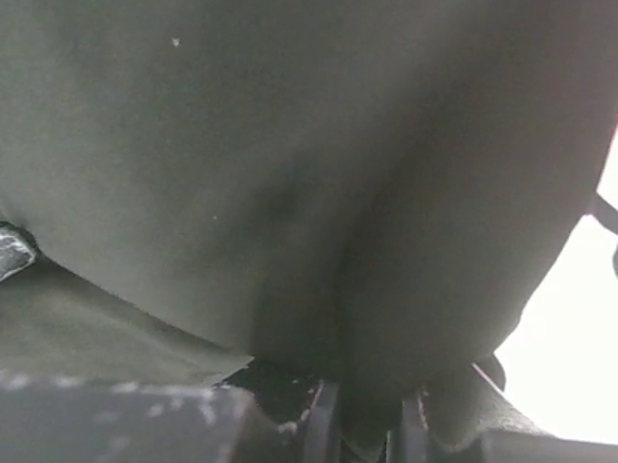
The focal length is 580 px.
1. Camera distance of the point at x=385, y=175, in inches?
Looks like 4.4 inches.
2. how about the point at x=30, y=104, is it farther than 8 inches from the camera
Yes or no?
no
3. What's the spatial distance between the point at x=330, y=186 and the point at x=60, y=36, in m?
roughly 0.079 meters
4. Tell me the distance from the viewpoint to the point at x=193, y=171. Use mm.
128 millimeters.
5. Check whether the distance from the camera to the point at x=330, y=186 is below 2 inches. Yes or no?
no
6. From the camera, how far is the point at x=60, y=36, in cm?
Roughly 14.1 centimeters from the viewpoint.
